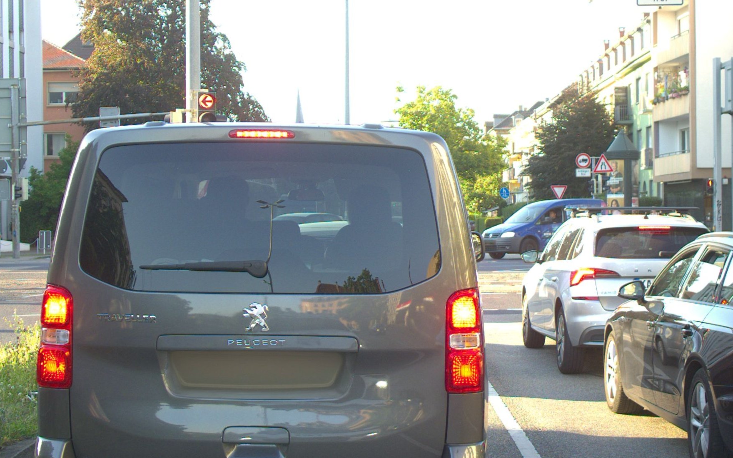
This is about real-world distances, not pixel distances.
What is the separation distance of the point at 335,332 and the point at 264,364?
0.31 meters

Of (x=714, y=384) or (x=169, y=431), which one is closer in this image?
(x=169, y=431)

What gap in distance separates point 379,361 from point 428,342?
0.23 m

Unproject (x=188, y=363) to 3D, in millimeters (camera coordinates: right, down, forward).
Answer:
(-680, 513, 5468)

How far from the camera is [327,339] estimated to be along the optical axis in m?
5.47

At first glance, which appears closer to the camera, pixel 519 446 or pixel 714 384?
pixel 714 384

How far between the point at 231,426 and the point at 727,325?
3.73 meters

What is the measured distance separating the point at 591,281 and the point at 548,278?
206 centimetres

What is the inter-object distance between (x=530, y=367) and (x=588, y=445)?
4.99 meters

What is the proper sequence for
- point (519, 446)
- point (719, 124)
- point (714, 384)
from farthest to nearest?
point (719, 124) > point (519, 446) > point (714, 384)

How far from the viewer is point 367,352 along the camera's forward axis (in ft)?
18.0

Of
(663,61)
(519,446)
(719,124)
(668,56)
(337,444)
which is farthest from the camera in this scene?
(663,61)

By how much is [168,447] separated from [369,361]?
84 centimetres

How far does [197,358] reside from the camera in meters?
5.47

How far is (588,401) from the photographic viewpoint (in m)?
12.0

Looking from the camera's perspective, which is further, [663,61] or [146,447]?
[663,61]

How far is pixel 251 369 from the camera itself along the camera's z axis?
18.0 feet

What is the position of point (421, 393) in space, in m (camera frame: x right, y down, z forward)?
(0.21, 0.63, 5.52)

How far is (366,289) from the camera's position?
217 inches

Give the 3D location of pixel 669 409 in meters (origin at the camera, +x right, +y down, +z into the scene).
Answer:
(1.95, 1.16, 9.19)

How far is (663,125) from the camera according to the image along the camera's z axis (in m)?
73.4

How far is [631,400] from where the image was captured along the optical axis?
1065 cm

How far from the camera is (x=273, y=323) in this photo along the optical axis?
5480 mm
